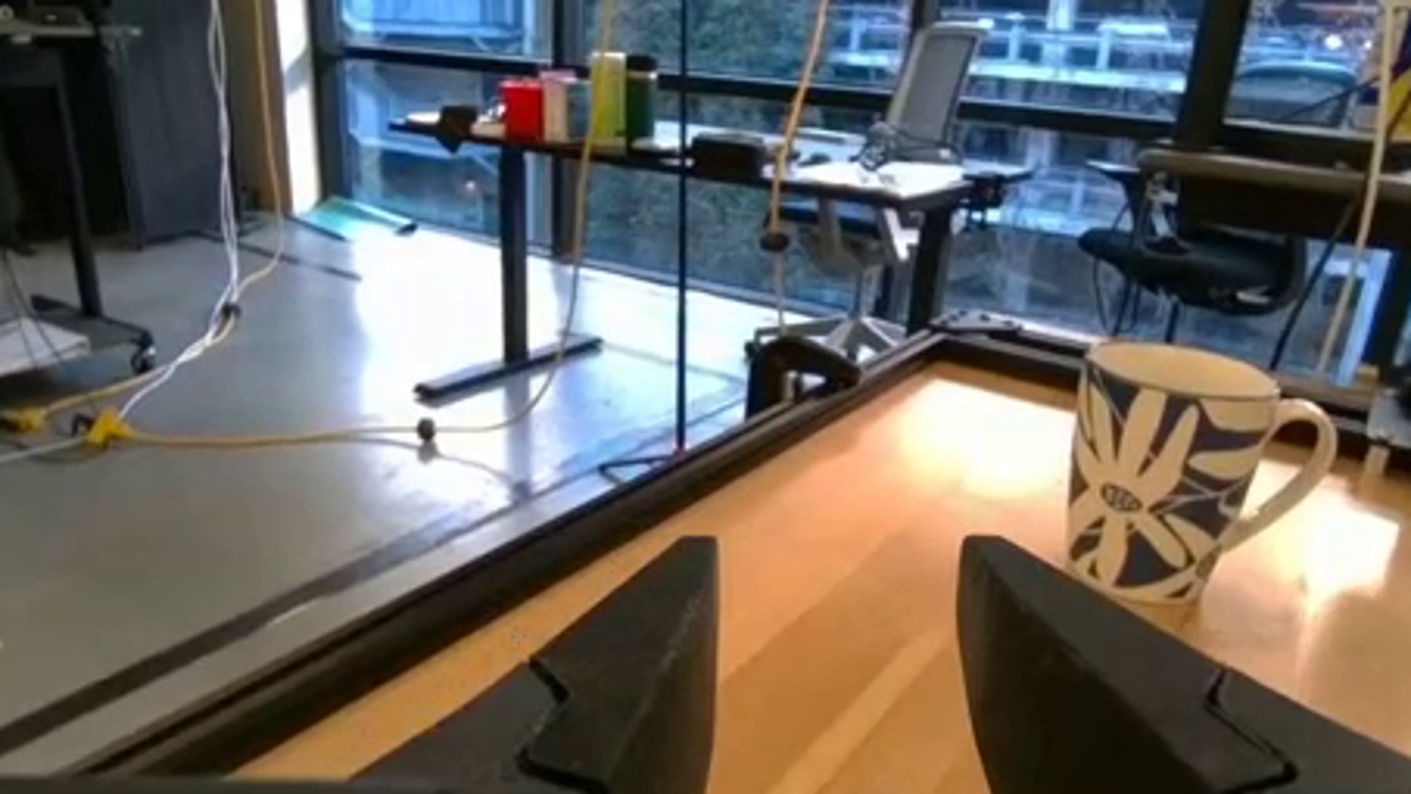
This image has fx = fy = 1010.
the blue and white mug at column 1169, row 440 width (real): 4.4 inches
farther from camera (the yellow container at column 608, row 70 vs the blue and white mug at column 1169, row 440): The yellow container
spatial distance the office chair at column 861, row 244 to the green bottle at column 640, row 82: 25.7 inches
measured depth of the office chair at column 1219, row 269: 105.3 inches
